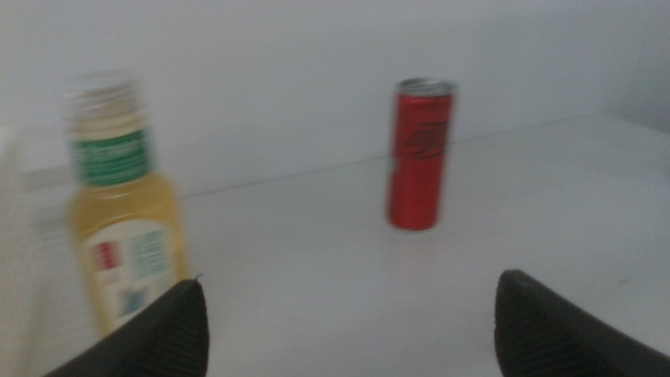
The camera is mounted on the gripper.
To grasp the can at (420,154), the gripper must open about 1.9 inches.
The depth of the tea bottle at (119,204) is 10.7 inches.
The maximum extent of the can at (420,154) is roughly 5.8 inches.
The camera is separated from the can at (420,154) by 17.3 inches.
